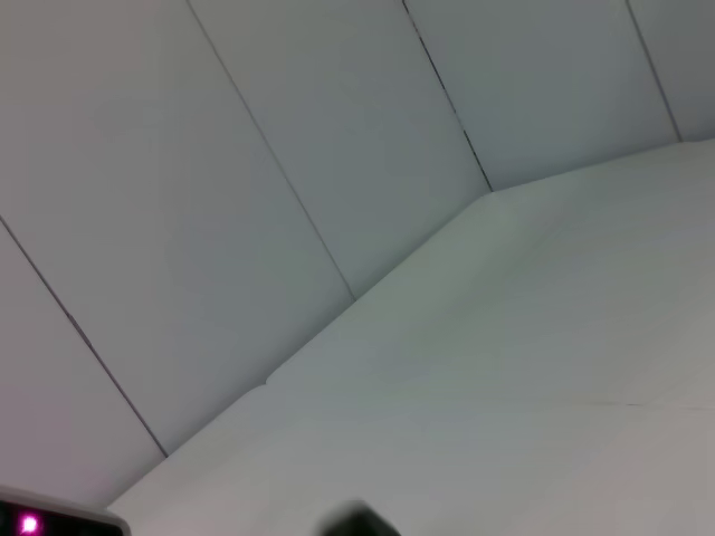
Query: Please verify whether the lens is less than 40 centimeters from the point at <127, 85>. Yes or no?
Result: No
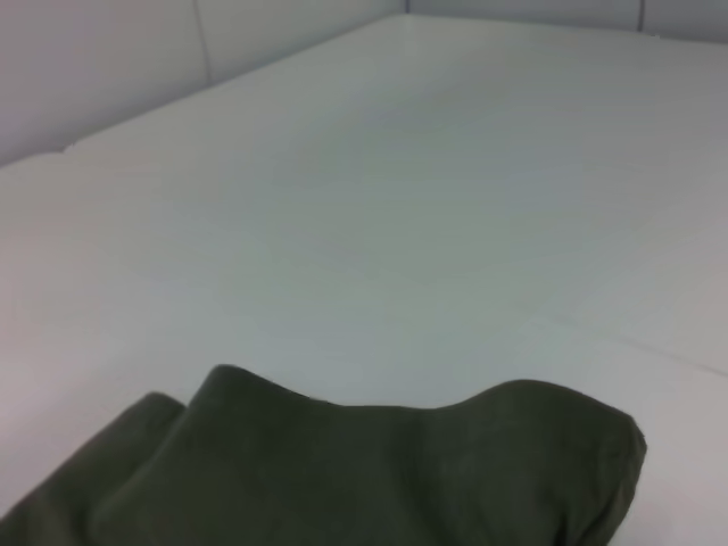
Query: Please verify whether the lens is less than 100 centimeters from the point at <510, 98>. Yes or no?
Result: Yes
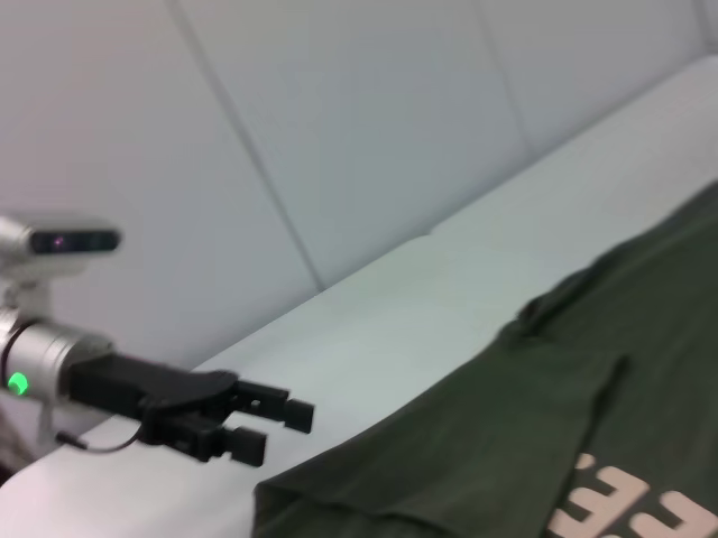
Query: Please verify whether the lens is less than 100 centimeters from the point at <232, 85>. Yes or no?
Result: Yes
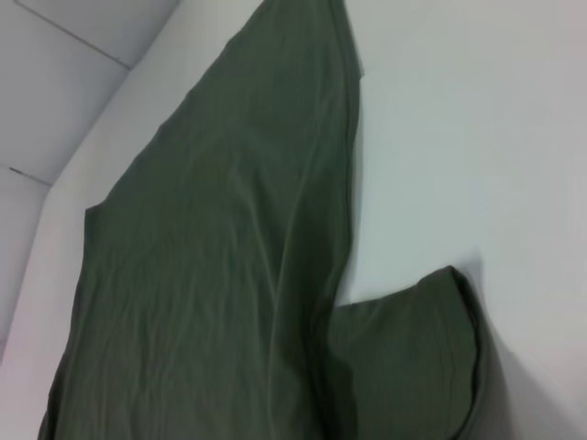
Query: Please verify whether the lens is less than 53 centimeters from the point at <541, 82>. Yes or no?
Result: Yes
